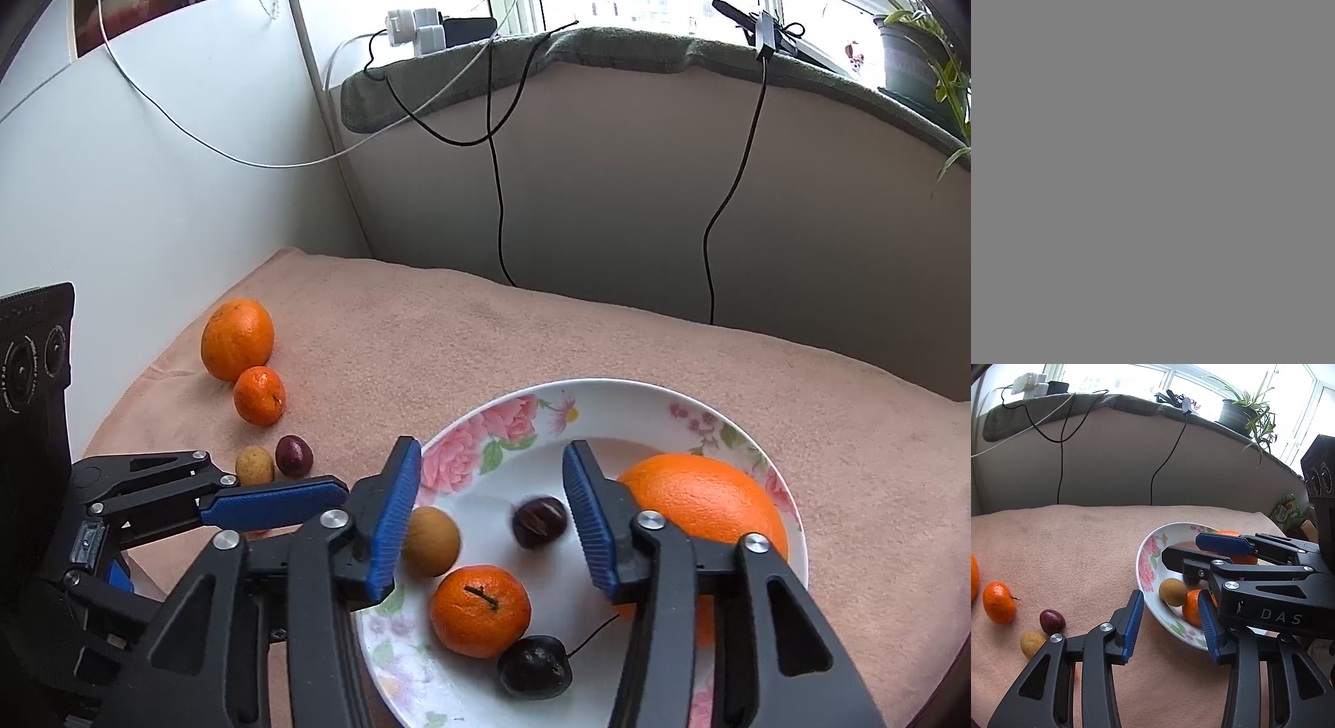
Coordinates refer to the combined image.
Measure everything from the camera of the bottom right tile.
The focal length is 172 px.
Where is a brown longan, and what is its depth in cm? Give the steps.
Pixel: (1173, 591)
Endpoints: (1158, 590), (1186, 594)
Size in pixels = sqrt((1186 - 1158)^2 + (594 - 590)^2) = 28 px
Real size: about 2.6 cm
Distance = focal length * real size / size in pixels = 172 * 2.6 / 28 = 16.0 cm
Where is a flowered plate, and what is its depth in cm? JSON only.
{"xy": [1143, 565], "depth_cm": 17.1}
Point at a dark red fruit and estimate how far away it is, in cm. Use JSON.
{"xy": [1053, 622], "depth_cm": 11.1}
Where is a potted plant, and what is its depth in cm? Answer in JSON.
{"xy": [1242, 417], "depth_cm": 39.5}
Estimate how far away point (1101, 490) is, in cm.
37.2
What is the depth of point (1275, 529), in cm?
42.2
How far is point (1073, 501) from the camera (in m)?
0.360
